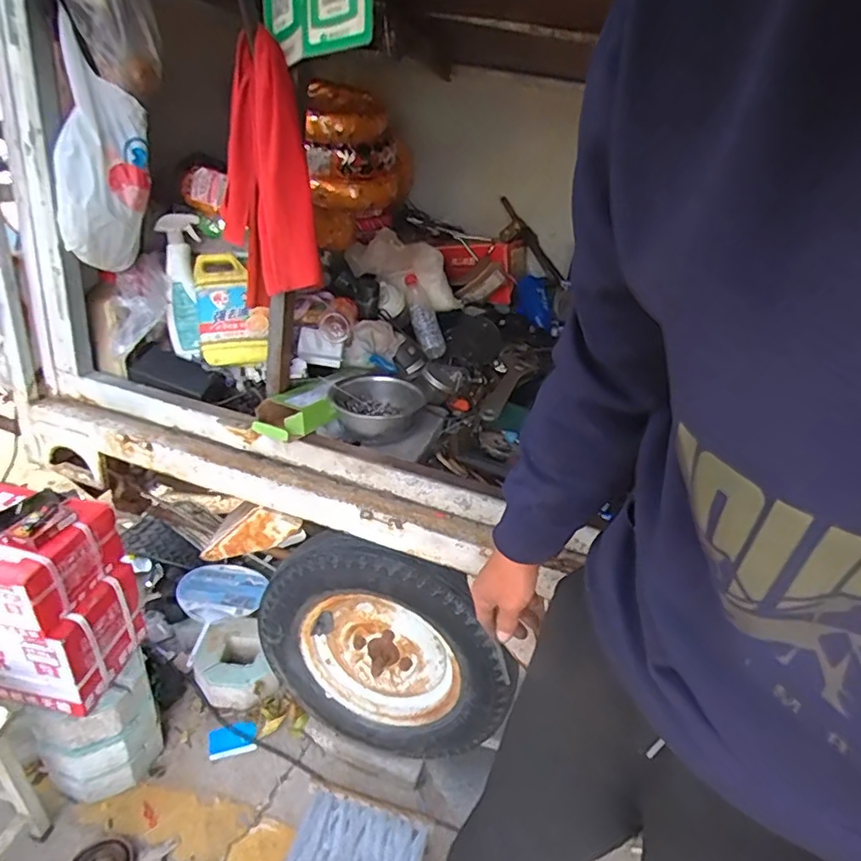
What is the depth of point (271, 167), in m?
0.83
